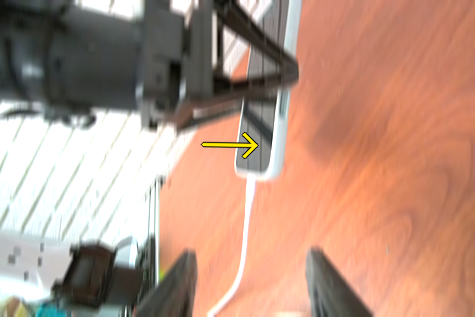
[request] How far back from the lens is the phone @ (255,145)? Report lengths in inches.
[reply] 7.3 in.
